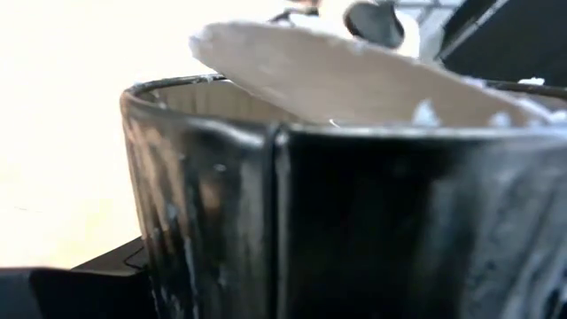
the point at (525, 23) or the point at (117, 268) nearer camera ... the point at (117, 268)
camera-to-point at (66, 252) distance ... 25.3 cm
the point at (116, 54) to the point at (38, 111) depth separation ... 6.4 cm
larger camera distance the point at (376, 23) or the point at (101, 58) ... the point at (101, 58)
